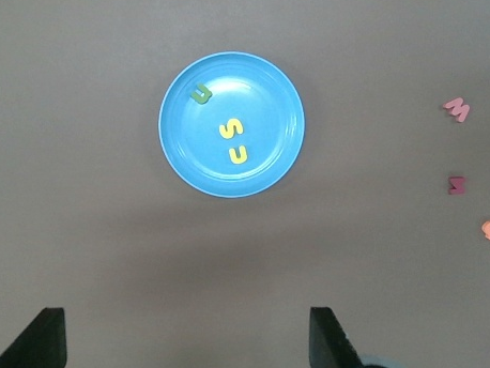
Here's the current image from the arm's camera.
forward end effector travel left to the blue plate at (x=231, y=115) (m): 0.423
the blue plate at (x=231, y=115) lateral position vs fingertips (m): right 0.032
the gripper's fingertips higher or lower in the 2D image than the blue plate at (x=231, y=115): lower
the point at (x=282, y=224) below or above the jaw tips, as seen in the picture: above
